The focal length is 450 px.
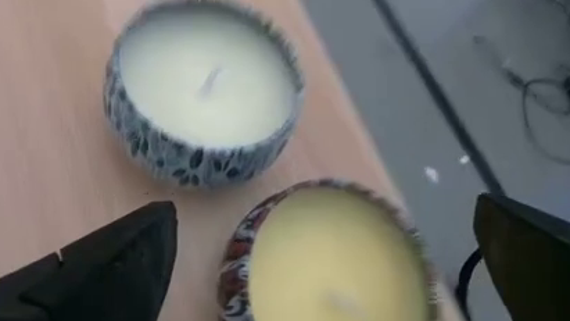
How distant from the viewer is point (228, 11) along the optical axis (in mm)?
151

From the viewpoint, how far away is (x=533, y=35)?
2.166 metres

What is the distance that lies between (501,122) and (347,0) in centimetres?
80.0

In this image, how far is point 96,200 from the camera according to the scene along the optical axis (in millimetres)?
145

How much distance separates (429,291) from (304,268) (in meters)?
0.039

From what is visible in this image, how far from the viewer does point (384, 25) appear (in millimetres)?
1811

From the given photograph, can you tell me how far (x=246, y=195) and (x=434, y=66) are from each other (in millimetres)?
1813

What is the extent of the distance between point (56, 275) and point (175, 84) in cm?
7.9

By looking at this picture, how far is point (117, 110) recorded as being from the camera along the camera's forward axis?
127mm

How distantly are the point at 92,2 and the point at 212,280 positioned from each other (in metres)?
0.119

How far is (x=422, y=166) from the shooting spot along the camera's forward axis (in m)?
1.566

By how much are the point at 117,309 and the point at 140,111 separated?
0.203 ft

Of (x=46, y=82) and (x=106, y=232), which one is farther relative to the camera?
(x=46, y=82)

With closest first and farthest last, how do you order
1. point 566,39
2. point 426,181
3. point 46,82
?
point 46,82
point 426,181
point 566,39

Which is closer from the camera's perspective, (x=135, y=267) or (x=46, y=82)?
(x=135, y=267)

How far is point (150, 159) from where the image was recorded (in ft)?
0.422

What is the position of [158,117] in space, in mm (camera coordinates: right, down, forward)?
(-36, -12, 127)

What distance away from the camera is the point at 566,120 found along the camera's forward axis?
1969 mm

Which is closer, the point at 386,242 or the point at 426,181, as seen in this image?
the point at 386,242

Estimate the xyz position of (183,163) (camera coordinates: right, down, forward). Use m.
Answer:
(-0.029, 0.001, 0.127)

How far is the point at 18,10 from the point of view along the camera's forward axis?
164 millimetres

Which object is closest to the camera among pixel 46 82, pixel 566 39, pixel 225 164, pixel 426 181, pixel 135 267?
pixel 135 267

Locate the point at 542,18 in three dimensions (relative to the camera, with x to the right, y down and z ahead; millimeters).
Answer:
(1333, -731, 2264)
